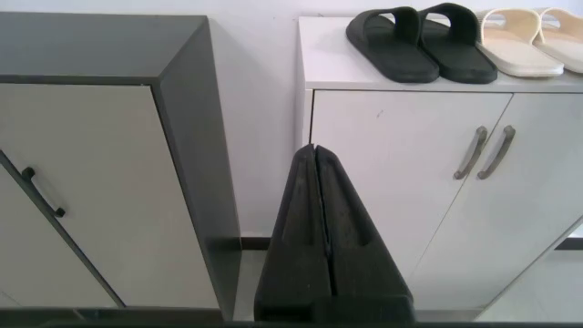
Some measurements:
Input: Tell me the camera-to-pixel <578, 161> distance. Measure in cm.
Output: roughly 50.2 cm
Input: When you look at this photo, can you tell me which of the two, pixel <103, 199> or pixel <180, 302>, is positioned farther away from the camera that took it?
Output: pixel <180, 302>
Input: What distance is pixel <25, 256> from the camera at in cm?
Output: roughly 65.9 cm
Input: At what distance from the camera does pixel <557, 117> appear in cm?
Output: roughly 43.9 cm
